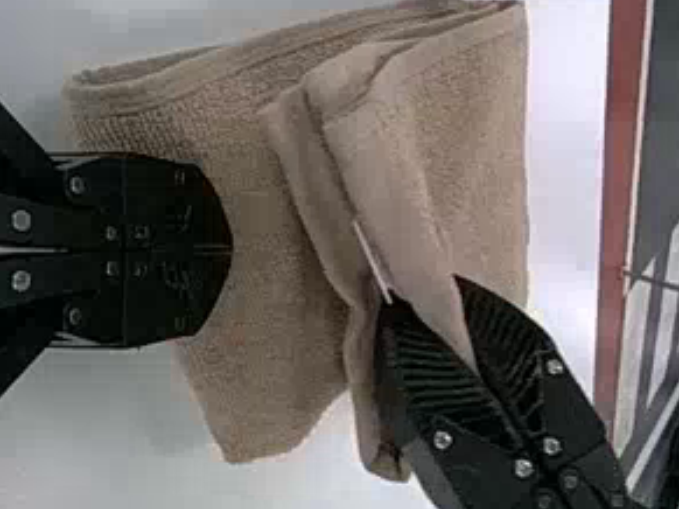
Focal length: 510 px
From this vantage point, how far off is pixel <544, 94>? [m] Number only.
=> 0.379
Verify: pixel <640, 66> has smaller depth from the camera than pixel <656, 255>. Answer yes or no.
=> Yes.
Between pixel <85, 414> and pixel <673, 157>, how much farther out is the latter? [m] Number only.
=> 3.172
